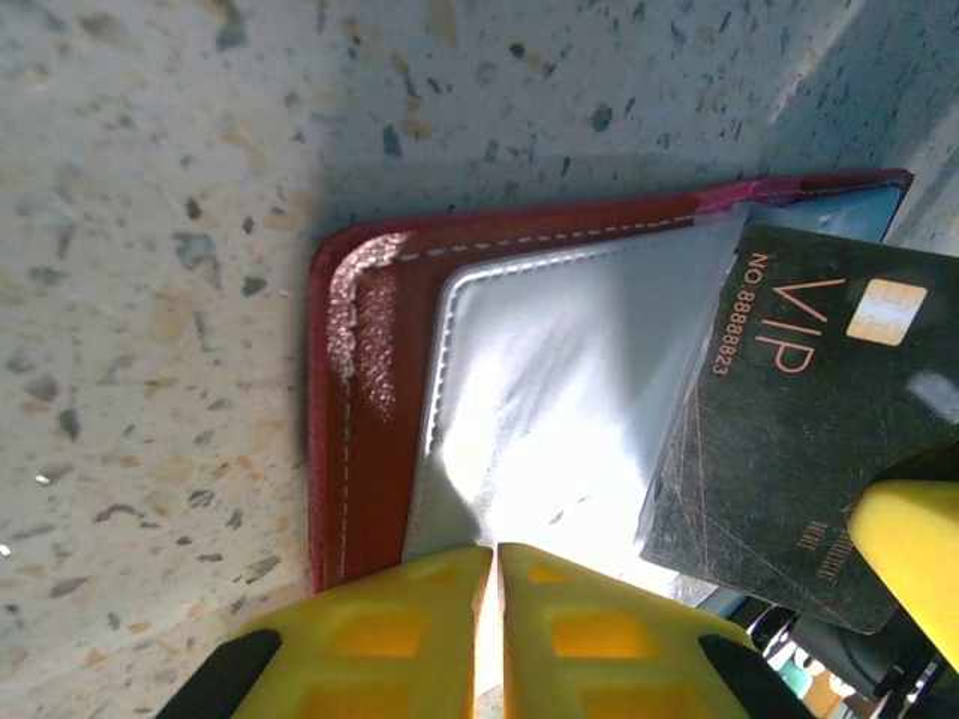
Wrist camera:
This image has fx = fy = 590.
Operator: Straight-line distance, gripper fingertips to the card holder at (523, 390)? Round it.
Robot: 3 cm
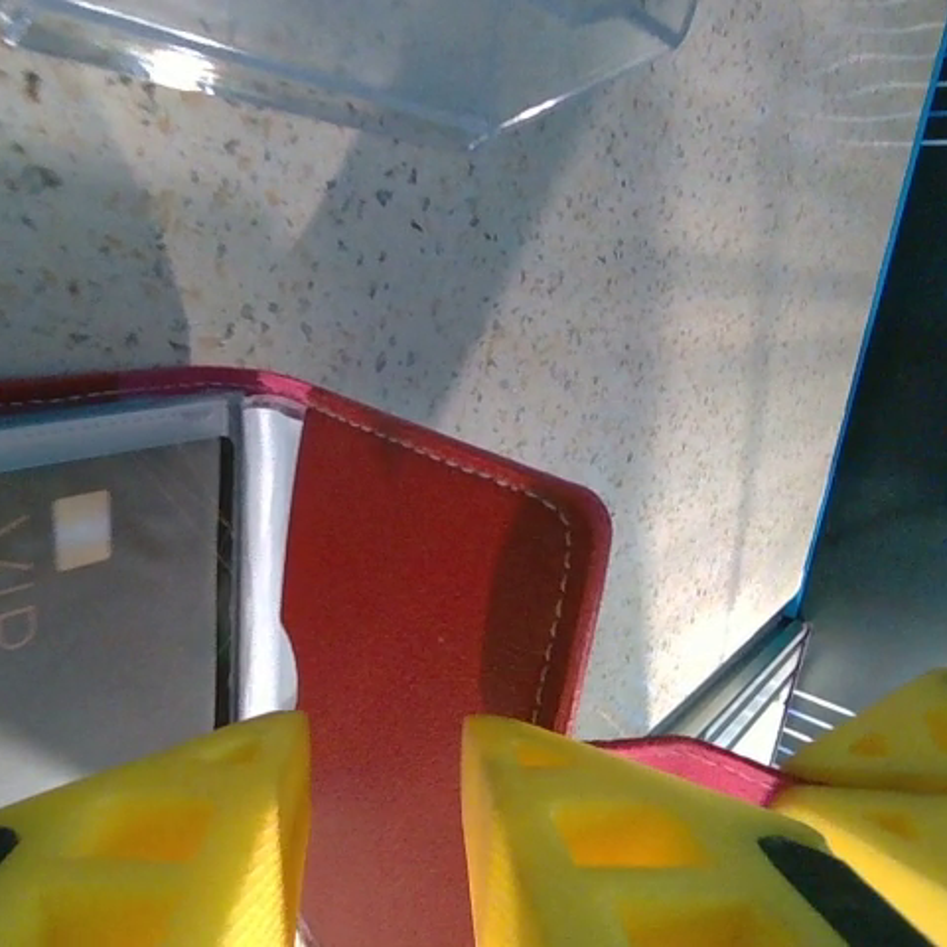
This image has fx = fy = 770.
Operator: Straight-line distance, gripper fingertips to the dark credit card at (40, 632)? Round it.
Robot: 5 cm
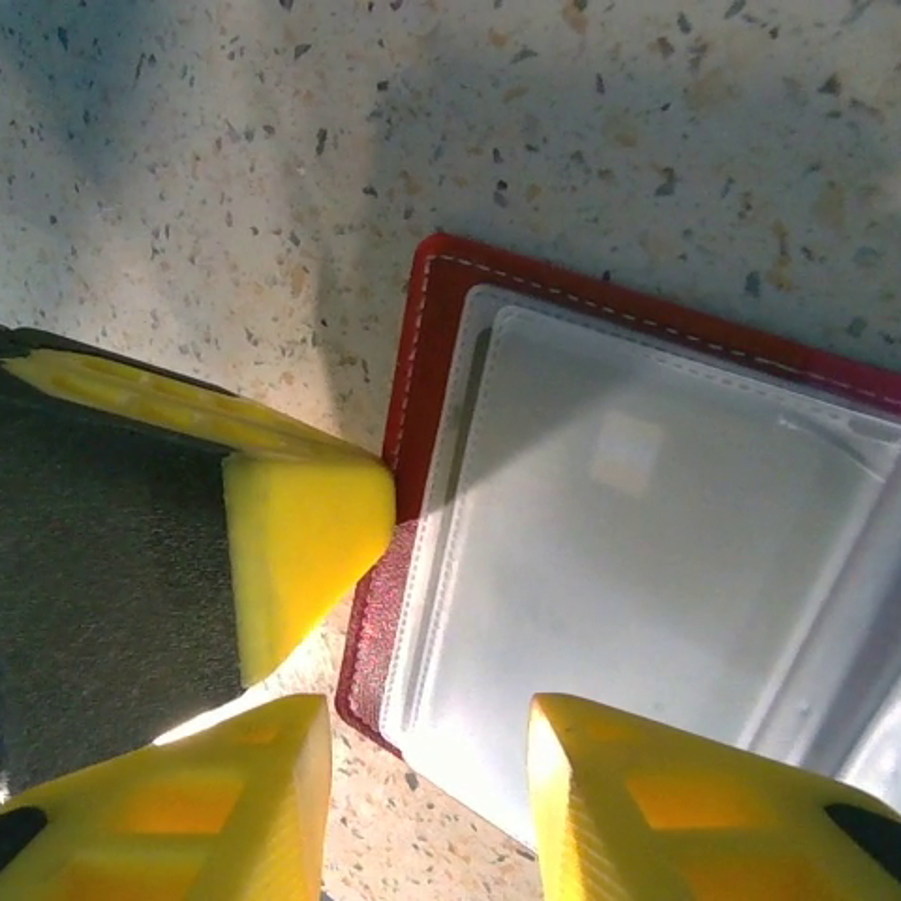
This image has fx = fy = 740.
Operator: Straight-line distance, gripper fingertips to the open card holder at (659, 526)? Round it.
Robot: 4 cm
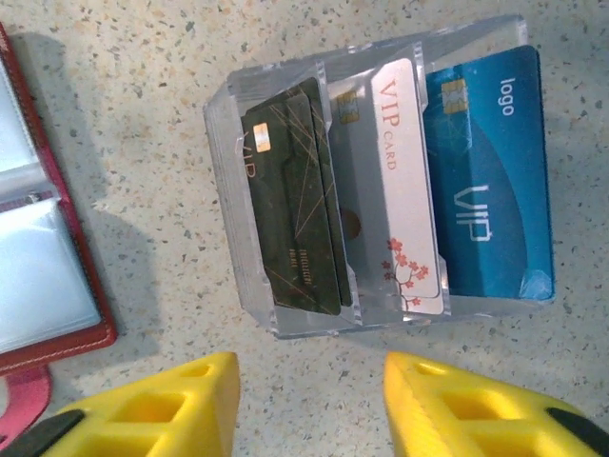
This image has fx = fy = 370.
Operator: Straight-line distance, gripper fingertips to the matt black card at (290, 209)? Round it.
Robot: 7 cm
